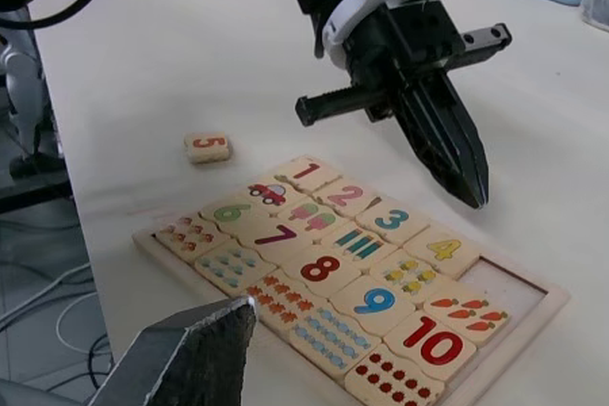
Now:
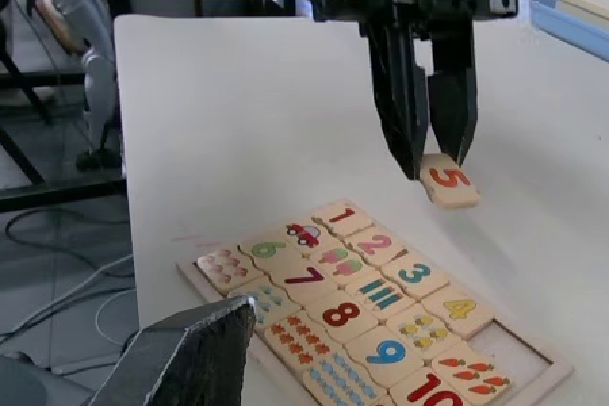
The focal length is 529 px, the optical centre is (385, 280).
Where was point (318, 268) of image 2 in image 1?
[289, 225]
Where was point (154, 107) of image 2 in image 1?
[87, 83]
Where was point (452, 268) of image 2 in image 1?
[430, 211]
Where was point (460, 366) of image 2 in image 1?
[454, 305]
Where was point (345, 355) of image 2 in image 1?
[331, 308]
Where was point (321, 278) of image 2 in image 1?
[293, 234]
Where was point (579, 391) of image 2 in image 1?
[579, 317]
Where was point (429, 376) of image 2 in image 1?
[423, 320]
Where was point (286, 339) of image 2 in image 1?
[265, 299]
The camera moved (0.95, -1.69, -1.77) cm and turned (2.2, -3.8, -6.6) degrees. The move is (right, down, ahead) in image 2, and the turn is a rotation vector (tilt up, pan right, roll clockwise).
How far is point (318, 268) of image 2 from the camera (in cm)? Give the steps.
Match in image 1: (289, 225)
Lens distortion: small
With the camera's turn undone = (289, 225) rotated by (-2.2, 3.8, 6.6) degrees = (331, 237)
Parallax in y = 237 - 268 = -31 px
Pixels from centre = 237 - 280 = -43 px
Depth = (focal length × move down - pixels from centre × move ahead) / parallax = (529 × (-1.69) - (-43) × (-1.77)) / (-31) = (-894.01 - 76.11) / (-31) = -970.12 / (-31) = 31.3 cm
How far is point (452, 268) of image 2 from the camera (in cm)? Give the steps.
Match in image 1: (430, 211)
Lens distortion: small
With the camera's turn undone = (430, 211) rotated by (-2.2, 3.8, 6.6) degrees = (472, 239)
Parallax in y = 239 - 268 = -29 px
Pixels from centre = 239 - 280 = -41 px
Depth = (focal length × move down - pixels from centre × move ahead) / parallax = (529 × (-1.69) - (-41) × (-1.77)) / (-29) = (-894.01 - 72.57) / (-29) = -966.58 / (-29) = 33.3 cm
